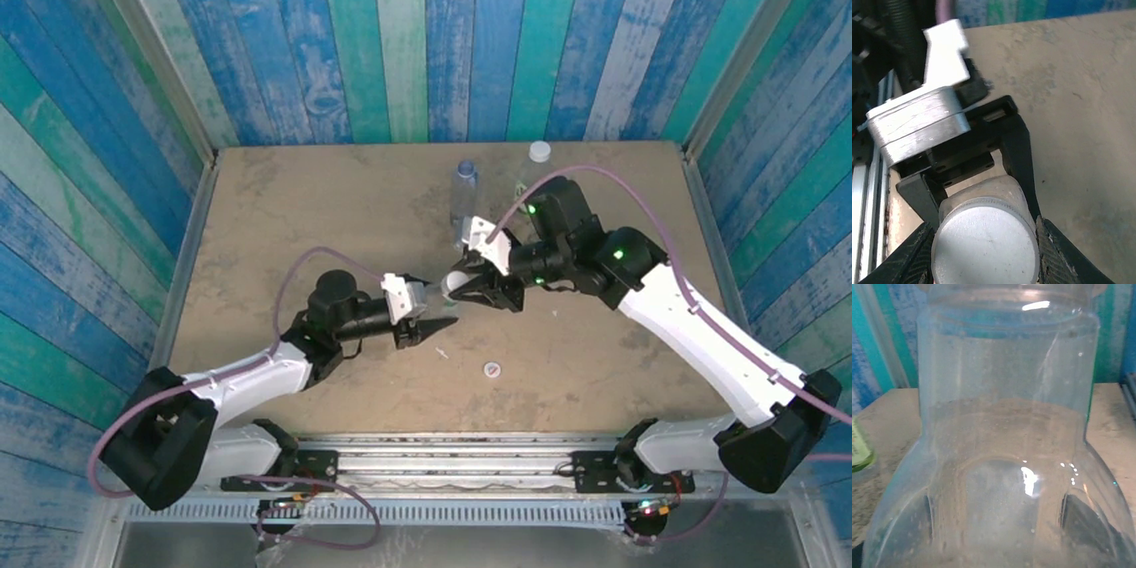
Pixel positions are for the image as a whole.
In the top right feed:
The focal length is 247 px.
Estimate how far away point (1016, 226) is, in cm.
8.1
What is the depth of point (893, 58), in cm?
22.1
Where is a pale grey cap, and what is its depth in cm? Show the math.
Location: (982, 252)
Endpoints: (934, 238), (1035, 238)
Span in the image = 1035 - 934 = 101 px
True span ≈ 3.1 cm
Depth = focal length × true span / span in the image = 247 × 3.1 / 101 = 7.6 cm
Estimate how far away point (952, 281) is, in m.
0.080
